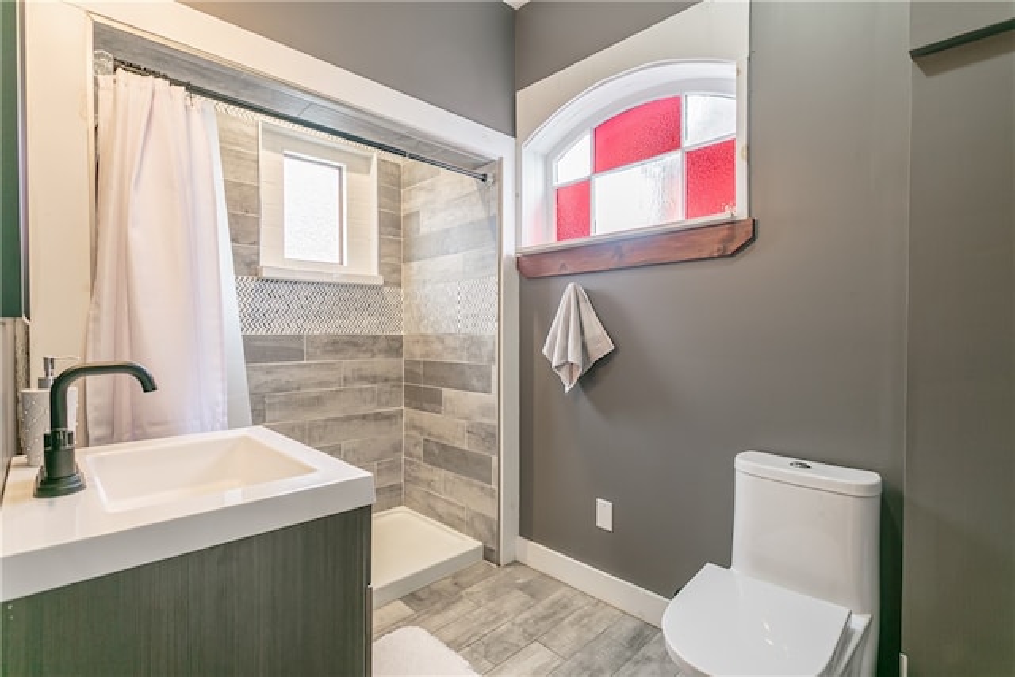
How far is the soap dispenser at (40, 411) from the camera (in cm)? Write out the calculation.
Endpoints: (43, 358), (43, 453)
Physical size ≈ 21.1 cm
Size in pixels = 453 - 358 = 95 px
Focal length ≈ 480 px
Depth = focal length · physical size / size in pixels = 480 · 21.1 / 95 = 106.6 cm
